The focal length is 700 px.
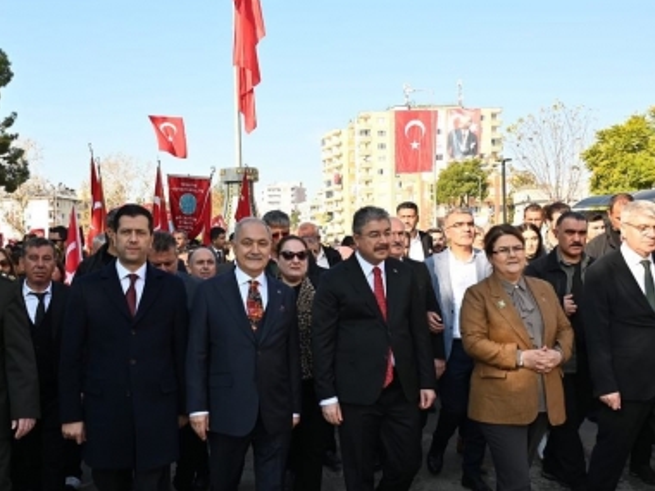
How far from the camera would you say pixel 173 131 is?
12904 mm

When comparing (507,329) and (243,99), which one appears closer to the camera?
(507,329)

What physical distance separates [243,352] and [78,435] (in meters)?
1.06

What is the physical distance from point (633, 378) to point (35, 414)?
3.57 metres

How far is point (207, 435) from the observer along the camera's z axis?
4.54 metres

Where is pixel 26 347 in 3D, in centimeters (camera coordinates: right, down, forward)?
(-166, 56, 373)

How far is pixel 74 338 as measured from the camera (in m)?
4.01

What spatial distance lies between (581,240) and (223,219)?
36.6 ft

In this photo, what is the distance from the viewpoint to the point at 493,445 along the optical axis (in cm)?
424

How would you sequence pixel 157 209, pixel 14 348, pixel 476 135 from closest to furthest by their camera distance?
pixel 14 348, pixel 157 209, pixel 476 135

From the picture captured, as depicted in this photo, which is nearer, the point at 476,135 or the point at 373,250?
the point at 373,250

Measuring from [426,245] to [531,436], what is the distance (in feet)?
14.0

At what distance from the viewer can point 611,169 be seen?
35.2 m

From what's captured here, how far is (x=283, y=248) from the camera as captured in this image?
4914 millimetres

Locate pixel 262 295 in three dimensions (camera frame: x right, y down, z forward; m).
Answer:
(-0.41, 0.31, 4.33)

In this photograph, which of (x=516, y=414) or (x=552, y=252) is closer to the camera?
(x=516, y=414)

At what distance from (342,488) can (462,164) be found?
77.4 meters

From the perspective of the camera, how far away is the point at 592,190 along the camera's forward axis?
3560cm

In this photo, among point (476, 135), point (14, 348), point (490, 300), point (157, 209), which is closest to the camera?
point (14, 348)

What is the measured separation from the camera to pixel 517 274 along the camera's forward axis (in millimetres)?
4421

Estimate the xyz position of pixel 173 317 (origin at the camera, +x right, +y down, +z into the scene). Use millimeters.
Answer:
(-944, 442, 4210)

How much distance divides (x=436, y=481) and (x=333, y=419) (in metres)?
1.88

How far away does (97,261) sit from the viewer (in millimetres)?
6170
